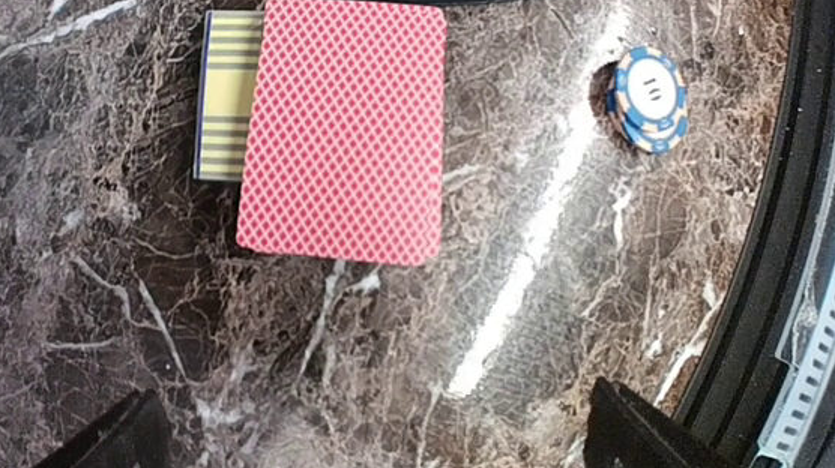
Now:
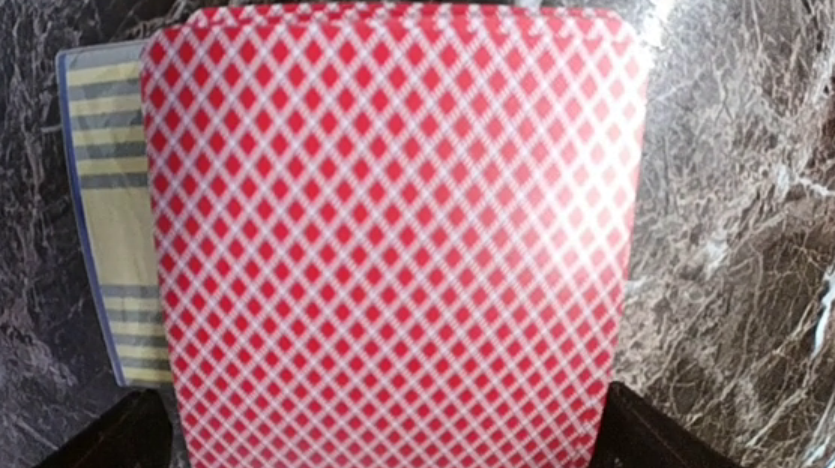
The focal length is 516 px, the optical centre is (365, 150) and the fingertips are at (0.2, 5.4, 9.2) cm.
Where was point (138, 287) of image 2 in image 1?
[231, 117]
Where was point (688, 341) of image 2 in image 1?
[513, 212]
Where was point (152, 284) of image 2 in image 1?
[241, 115]
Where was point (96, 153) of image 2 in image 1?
[220, 53]
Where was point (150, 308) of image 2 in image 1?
[231, 128]
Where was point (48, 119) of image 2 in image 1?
[173, 54]
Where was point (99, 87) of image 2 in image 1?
[227, 26]
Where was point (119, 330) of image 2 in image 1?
[208, 141]
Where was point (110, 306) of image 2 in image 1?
[206, 128]
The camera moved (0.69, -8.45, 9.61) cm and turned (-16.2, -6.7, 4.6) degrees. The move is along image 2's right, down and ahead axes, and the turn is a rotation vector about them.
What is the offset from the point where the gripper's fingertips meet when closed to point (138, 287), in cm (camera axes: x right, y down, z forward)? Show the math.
In image 1: (231, 117)
Lens distortion: noticeable, but triangulation still works here
With the camera's turn undone = (231, 117) rotated by (16.2, 6.7, -4.6) degrees = (280, -25)
Disparity in y = -25 - 287 = -312 px
Pixels from centre = -25 - 150 = -175 px
Depth = (focal length × move down - pixels from centre × move ahead) / disparity = (516 × (-8.45) - (-175) × 9.61) / (-312) = (-4360.2 - (-1681.75)) / (-312) = -2678.45 / (-312) = 8.6 cm
Right of the camera ≈ -4.1 cm
Down from the camera ≈ 2.5 cm
Offset = (right, down, depth) - fingertips = (-4.1, 2.5, 8.6) - (0.2, 5.4, 9.2) = (-4.3, -2.9, -0.6) cm
Between the fingers? no
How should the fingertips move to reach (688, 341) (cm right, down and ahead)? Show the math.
In image 1: (513, 212)
Lens distortion: too large to triangulate
Depth ≈ 10.2 cm
Right of the camera ≈ 7.8 cm
Down from the camera ≈ 4.6 cm
Offset = (right, down, depth) - fingertips = (7.8, 4.6, 10.2) - (0.2, 5.4, 9.2) = (7.6, -0.8, 1.0) cm
Between the fingers? no
